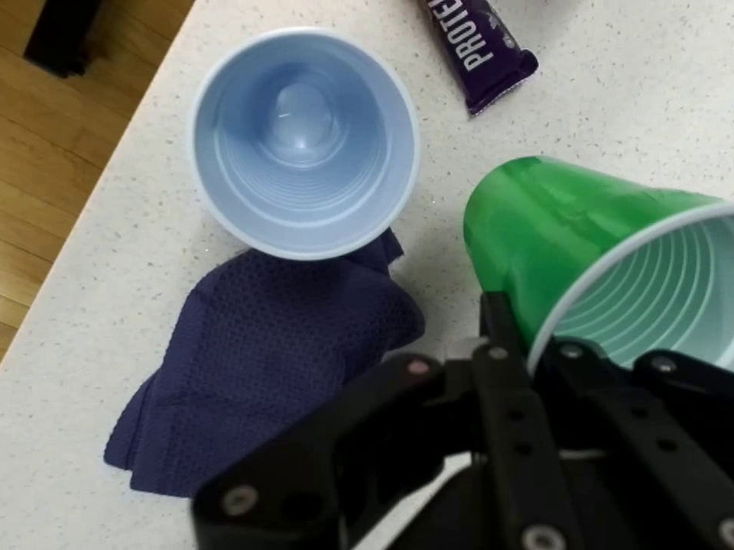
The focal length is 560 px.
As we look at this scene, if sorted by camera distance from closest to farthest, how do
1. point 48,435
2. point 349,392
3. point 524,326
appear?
point 349,392 < point 524,326 < point 48,435

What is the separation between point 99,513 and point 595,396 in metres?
0.421

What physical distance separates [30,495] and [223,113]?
32.3 cm

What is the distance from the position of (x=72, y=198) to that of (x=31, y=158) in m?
0.102

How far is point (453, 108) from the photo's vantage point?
13.72 inches

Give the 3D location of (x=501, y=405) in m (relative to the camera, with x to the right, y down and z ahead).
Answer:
(0.025, 0.024, 0.100)

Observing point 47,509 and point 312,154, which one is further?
point 47,509

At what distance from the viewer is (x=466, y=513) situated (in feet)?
0.276

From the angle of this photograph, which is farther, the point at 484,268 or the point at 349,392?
the point at 484,268

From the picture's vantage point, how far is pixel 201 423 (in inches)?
13.71

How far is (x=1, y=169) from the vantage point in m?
1.173

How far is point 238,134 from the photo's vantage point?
0.274 meters

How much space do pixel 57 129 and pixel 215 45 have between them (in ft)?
3.283

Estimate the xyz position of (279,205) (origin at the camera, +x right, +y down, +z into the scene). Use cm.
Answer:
(-4.2, -3.4, 27.4)

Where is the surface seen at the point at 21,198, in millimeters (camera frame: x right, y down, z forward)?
(-706, -156, 1198)

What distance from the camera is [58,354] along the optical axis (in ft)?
1.218

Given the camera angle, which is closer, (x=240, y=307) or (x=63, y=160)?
(x=240, y=307)

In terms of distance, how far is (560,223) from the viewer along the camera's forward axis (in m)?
0.148

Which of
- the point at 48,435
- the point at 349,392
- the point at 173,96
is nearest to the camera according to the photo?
the point at 349,392

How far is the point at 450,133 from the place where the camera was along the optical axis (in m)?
0.354

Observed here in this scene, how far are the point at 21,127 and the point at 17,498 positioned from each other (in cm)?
96.8

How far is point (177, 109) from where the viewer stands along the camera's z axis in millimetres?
328

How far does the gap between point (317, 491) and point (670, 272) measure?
15.4 cm
